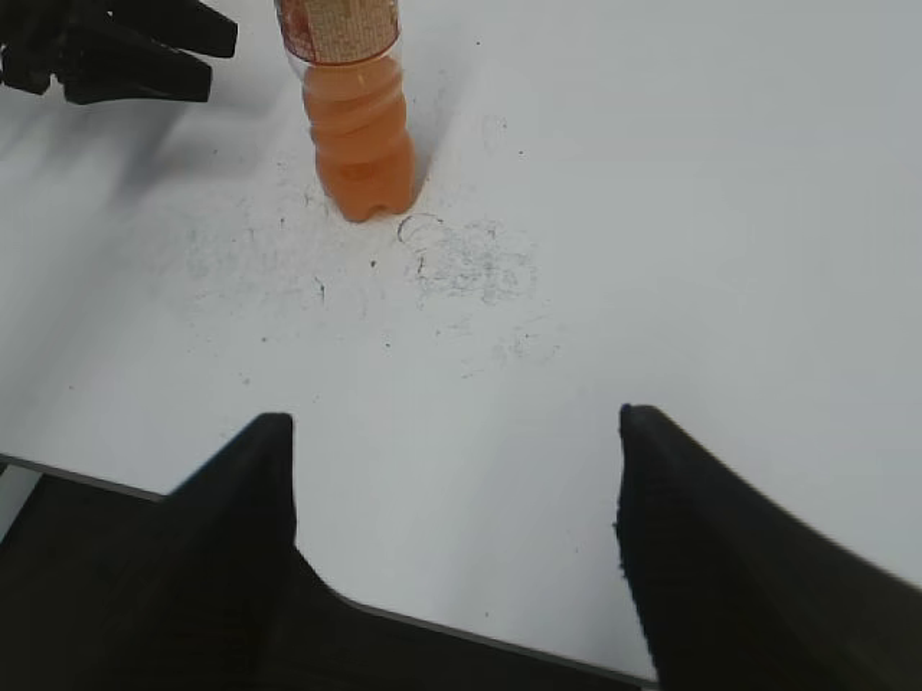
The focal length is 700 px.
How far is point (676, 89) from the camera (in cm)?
50.1
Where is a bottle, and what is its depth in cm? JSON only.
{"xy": [340, 42], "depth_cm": 32.2}
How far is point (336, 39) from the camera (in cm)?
32.0
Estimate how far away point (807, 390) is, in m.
0.36
